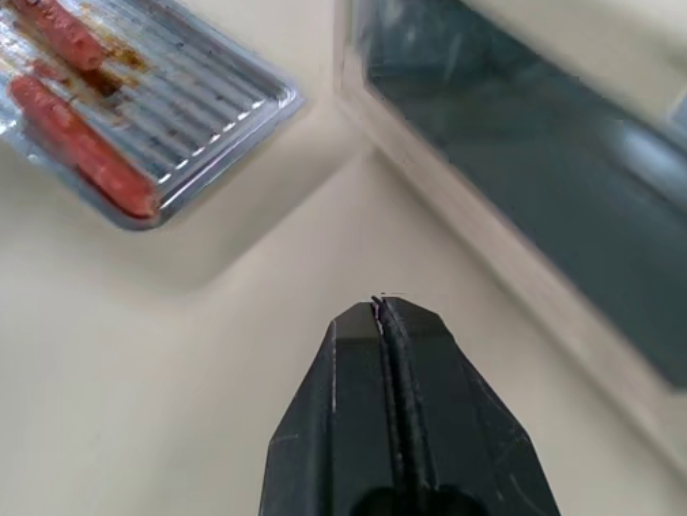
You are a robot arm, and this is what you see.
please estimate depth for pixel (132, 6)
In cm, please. 33.9 centimeters.
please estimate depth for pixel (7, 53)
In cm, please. 30.3 centimeters.
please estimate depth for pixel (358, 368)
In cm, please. 7.0 centimeters.
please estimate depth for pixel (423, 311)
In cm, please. 8.6 centimeters.
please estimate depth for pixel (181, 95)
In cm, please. 30.4 centimeters.
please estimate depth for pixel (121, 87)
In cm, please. 30.0 centimeters.
